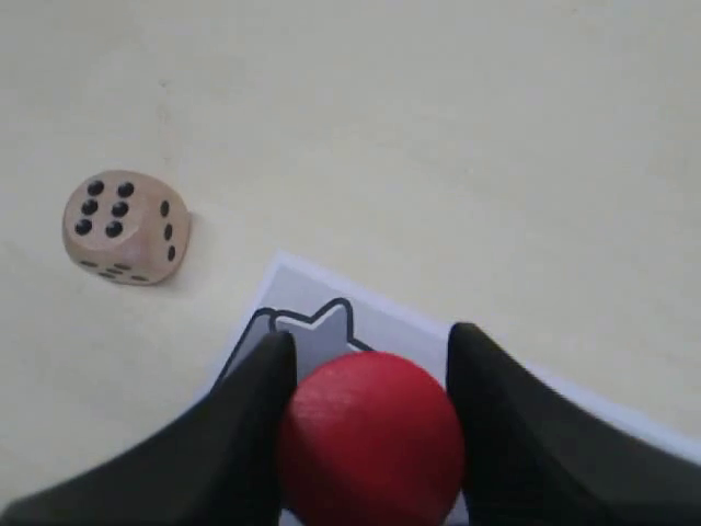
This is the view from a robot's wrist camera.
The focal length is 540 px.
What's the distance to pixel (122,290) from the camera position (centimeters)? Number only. 19.2
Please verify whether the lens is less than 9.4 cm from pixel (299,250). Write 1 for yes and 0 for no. 0
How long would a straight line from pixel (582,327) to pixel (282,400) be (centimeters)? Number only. 11.3
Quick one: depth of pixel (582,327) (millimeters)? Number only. 172
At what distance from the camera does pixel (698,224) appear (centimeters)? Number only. 18.1
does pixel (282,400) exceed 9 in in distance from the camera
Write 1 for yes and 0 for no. 0
